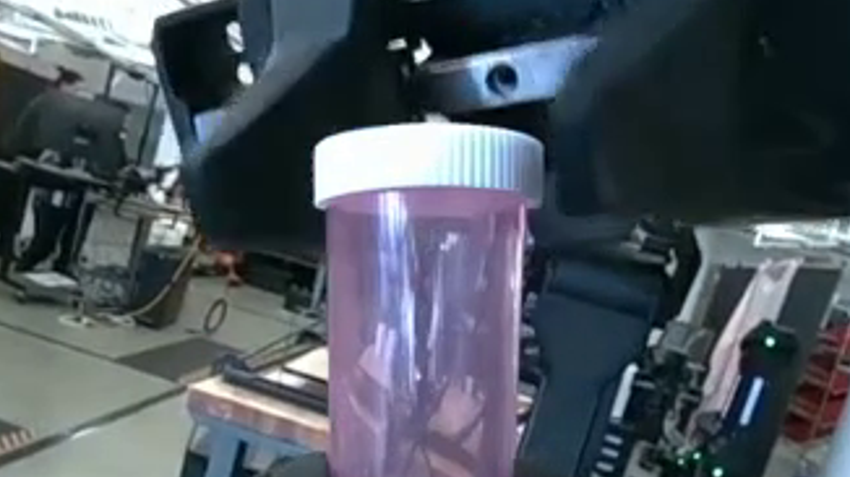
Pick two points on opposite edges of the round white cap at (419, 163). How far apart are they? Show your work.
Real size ≈ 2.6 cm
Edges: (314, 164), (543, 162)
Size in pixels = √((543 − 314)² + (164 − 162)²) = 229 px
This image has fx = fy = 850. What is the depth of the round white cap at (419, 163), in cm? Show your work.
Depth = focal length × real size / size in pixels = 850 × 2.6 / 229 = 9.7 cm
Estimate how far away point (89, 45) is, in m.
5.698
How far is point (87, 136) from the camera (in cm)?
577.5
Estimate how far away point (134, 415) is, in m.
4.070
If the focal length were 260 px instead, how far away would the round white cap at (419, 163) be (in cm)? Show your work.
Depth = focal length × real size / size in pixels = 260 × 2.6 / 229 = 3.0 cm
